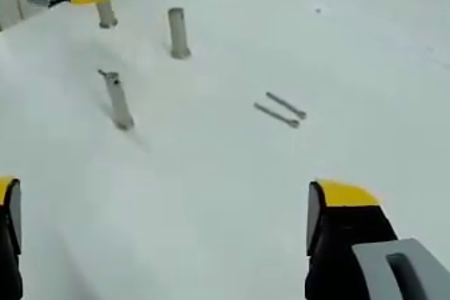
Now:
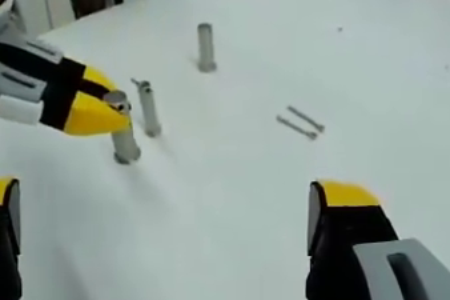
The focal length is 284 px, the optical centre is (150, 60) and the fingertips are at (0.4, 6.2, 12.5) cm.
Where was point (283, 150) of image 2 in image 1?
[262, 139]
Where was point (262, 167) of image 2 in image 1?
[242, 158]
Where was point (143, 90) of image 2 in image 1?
[111, 81]
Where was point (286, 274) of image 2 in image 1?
[275, 269]
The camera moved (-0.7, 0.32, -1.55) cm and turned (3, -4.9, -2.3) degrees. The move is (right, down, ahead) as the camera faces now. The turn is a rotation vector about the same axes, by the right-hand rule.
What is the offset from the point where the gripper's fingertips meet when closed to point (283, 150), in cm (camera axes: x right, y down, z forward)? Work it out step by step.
Same point in image 1: (262, 139)
Lens distortion: too large to triangulate
Estimated depth ≈ 24.4 cm
Right of the camera ≈ 12.8 cm
Down from the camera ≈ 8.8 cm
Offset = (right, down, depth) − fingertips = (12.8, 8.8, 24.4) − (0.4, 6.2, 12.5) = (12.4, 2.6, 11.9) cm
Between the fingers? no
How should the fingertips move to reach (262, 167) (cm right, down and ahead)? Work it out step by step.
Same point in image 1: (242, 158)
Lens distortion: too large to triangulate
Estimated depth ≈ 23.3 cm
Right of the camera ≈ 10.3 cm
Down from the camera ≈ 9.8 cm
Offset = (right, down, depth) − fingertips = (10.3, 9.8, 23.3) − (0.4, 6.2, 12.5) = (9.9, 3.6, 10.8) cm
Between the fingers? no
